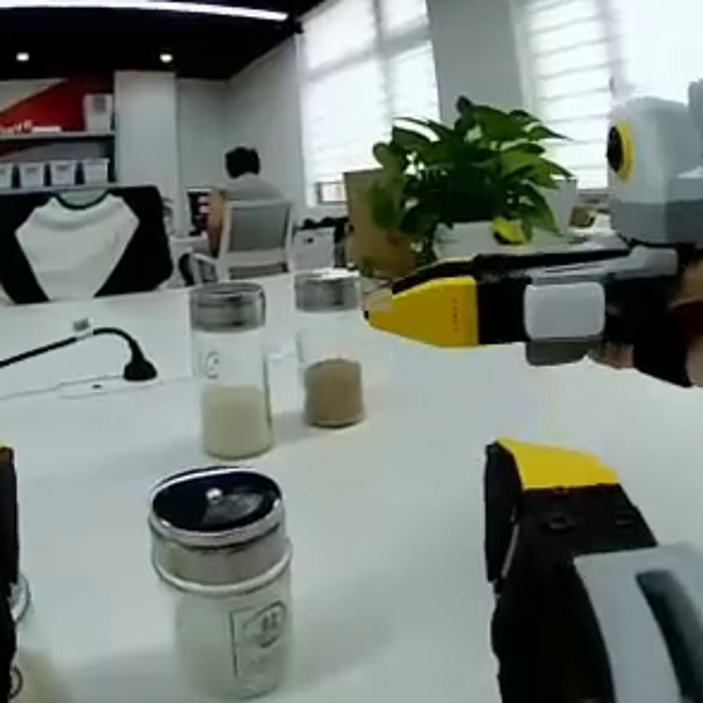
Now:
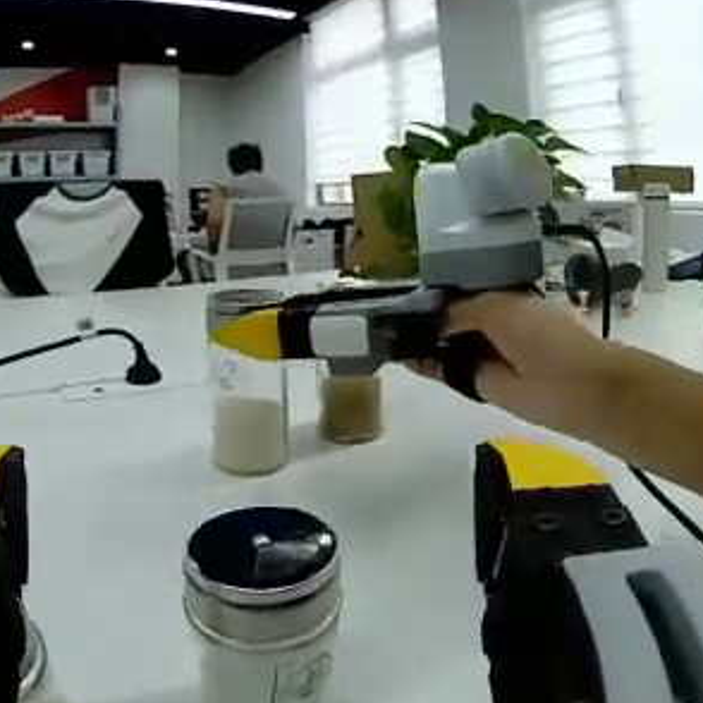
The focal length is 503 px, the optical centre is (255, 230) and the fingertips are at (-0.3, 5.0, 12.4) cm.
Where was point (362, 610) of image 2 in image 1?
[339, 580]
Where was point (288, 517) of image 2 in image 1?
[240, 474]
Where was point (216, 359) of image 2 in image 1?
[200, 351]
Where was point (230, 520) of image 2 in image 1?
[195, 482]
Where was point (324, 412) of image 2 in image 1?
[307, 399]
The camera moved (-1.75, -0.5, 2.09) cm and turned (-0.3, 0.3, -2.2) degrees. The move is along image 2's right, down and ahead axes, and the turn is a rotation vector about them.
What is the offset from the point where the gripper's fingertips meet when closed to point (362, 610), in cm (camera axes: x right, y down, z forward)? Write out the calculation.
In image 1: (339, 580)
Lens distortion: too large to triangulate
Depth ~ 17.6 cm
Right of the camera ~ 4.8 cm
Down from the camera ~ 17.3 cm
From the fingertips = (right, down, depth) - fingertips = (4.8, 17.3, 17.6) - (-0.3, 5.0, 12.4) = (5.1, 12.3, 5.2) cm
Is that point where the fingertips would close? no
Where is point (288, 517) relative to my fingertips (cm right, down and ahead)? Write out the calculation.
In image 1: (240, 474)
Lens distortion: too large to triangulate
Depth ~ 13.1 cm
Right of the camera ~ 1.0 cm
Down from the camera ~ 8.5 cm
From the fingertips = (right, down, depth) - fingertips = (1.0, 8.5, 13.1) - (-0.3, 5.0, 12.4) = (1.3, 3.5, 0.7) cm
Is that point where the fingertips would close? no
